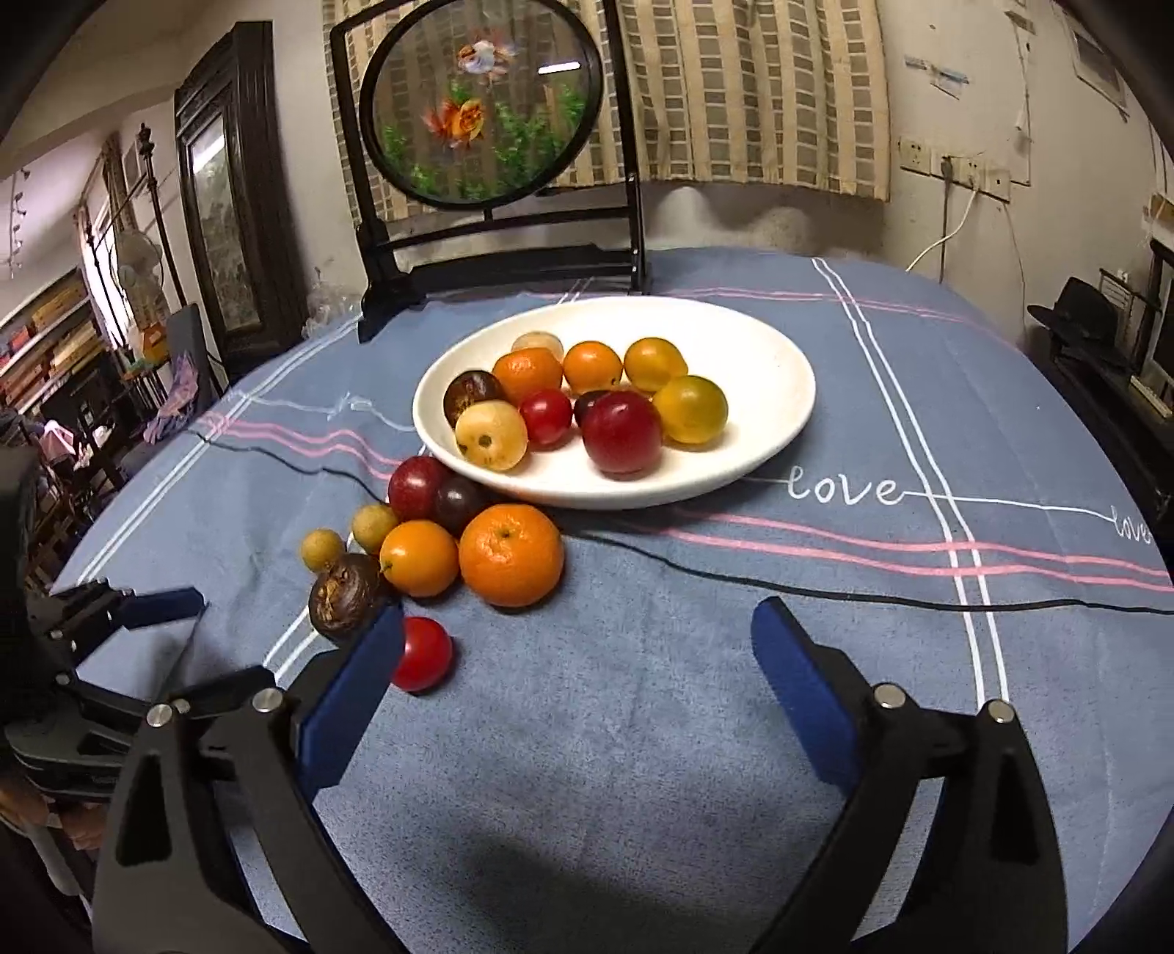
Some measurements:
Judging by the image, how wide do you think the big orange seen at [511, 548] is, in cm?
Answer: ~4.3 cm
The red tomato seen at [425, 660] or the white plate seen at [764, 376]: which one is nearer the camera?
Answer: The red tomato
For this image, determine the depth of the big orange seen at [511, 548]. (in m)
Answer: ~0.175 m
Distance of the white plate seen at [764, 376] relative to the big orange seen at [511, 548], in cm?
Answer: ~20.7 cm
